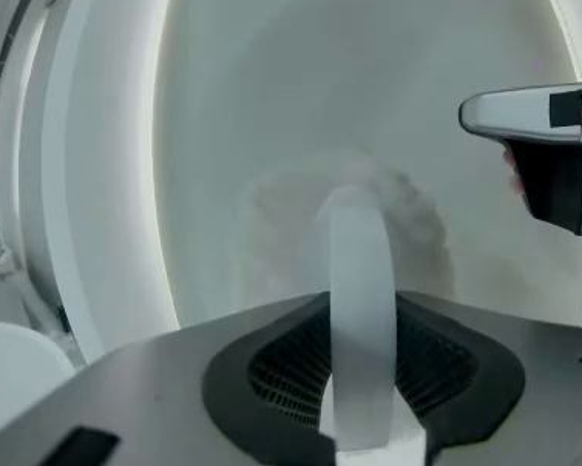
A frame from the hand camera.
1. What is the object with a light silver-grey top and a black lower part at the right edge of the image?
It appears to be part of a device with a rounded end, although its exact identity is unclear.
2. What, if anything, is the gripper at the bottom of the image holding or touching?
The gripper appears to be touching or holding a long, smooth, white object with a rounded end.
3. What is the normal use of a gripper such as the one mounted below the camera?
A gripper is normally used for grasping and holding objects.
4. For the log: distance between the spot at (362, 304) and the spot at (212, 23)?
488 mm
